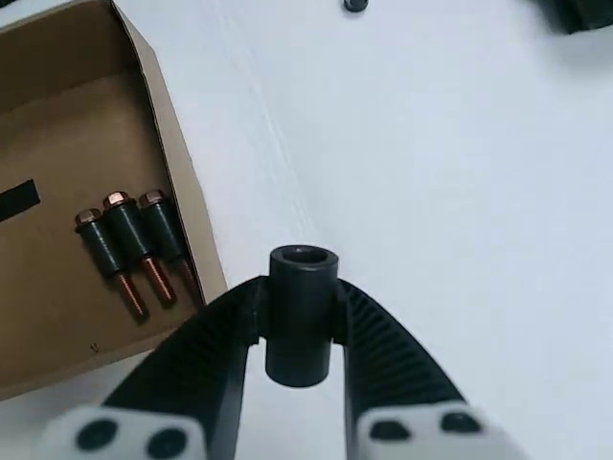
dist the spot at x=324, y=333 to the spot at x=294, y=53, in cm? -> 20.7 cm.
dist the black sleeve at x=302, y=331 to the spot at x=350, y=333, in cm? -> 2.2 cm.
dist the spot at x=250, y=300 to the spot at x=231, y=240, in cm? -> 15.0 cm.
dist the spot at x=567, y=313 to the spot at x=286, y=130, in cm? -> 19.7 cm.
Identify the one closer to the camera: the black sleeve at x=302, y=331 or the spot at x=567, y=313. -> The black sleeve at x=302, y=331.
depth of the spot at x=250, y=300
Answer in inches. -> 4.9 in.
